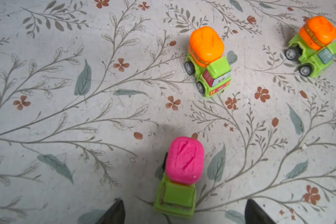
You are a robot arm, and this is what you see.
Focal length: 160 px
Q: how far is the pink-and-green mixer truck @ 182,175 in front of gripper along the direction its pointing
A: 14 millimetres.
